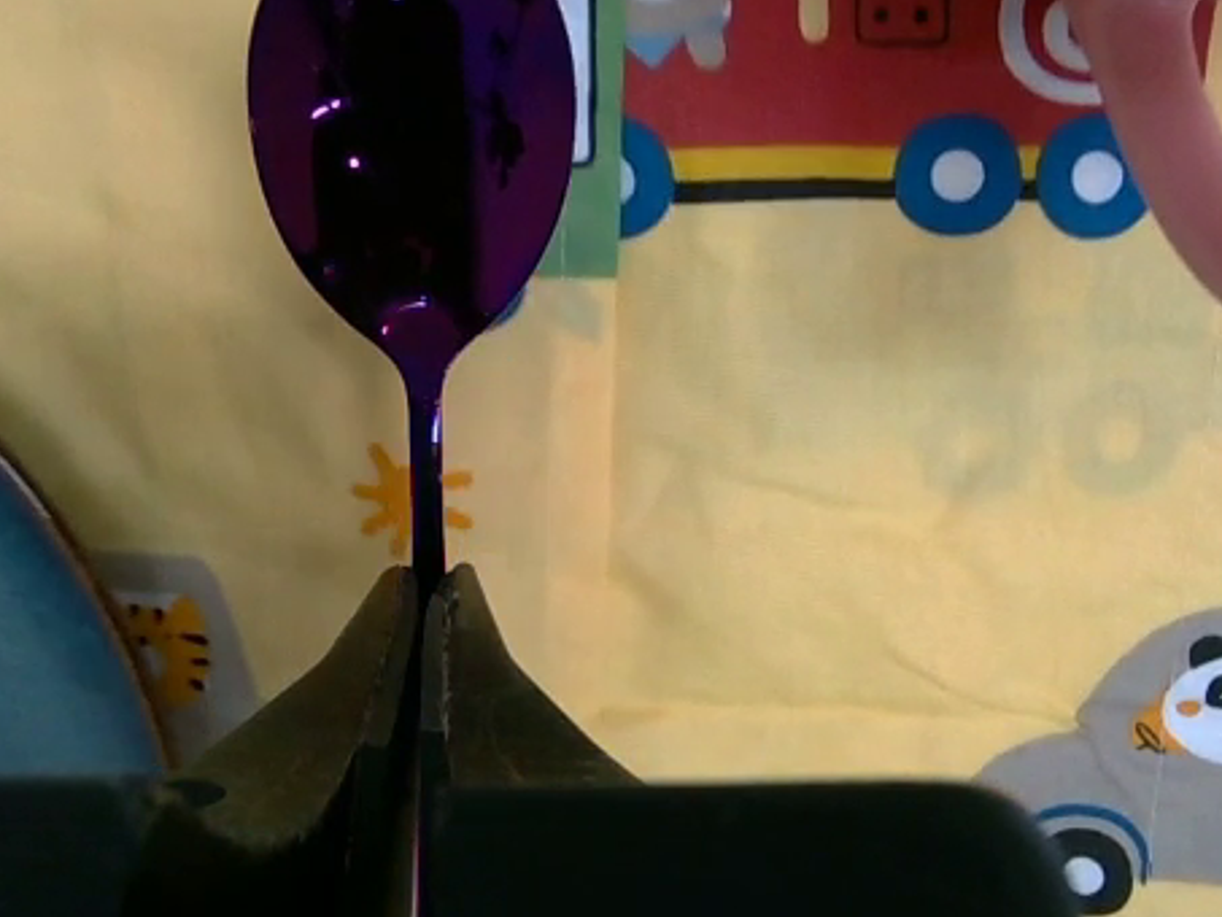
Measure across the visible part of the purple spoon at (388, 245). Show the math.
Physical size: about 3.1 cm
Edge pixels: (284, 245), (546, 245)
Size in pixels = 546 - 284 = 262 px
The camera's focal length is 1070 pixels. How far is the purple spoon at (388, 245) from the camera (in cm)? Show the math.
Depth = focal length * physical size / size in pixels = 1070 * 3.1 / 262 = 12.7 cm
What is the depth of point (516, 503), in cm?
17.5
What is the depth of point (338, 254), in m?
0.13
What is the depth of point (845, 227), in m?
0.16
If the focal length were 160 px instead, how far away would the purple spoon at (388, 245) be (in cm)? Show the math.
Depth = focal length * physical size / size in pixels = 160 * 3.1 / 262 = 1.9 cm
